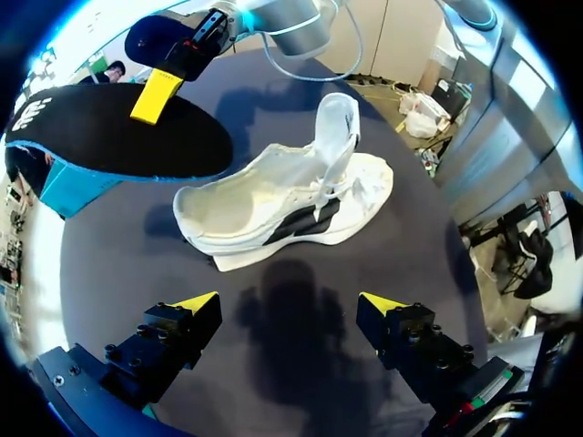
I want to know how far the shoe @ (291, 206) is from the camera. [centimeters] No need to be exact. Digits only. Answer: 17
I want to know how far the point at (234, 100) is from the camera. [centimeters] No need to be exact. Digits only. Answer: 41
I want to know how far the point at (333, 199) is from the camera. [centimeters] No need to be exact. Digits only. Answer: 21
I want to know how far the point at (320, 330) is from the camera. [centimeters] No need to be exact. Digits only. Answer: 22
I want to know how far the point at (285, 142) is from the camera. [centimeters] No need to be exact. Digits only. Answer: 34
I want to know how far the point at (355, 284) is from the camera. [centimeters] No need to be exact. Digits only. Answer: 24
